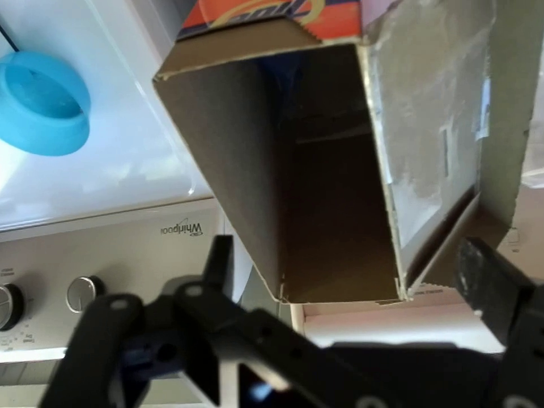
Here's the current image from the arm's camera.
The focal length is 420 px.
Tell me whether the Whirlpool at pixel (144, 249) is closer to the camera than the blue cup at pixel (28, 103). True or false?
False.
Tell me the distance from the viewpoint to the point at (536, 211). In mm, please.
About 453 mm.
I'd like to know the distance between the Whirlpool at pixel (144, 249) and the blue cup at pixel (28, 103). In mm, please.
About 232 mm.
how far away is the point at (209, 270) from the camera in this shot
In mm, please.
About 129 mm.
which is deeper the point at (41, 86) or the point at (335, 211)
The point at (41, 86).
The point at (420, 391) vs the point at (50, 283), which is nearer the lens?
The point at (420, 391).
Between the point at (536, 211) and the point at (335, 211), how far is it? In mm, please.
About 232 mm.
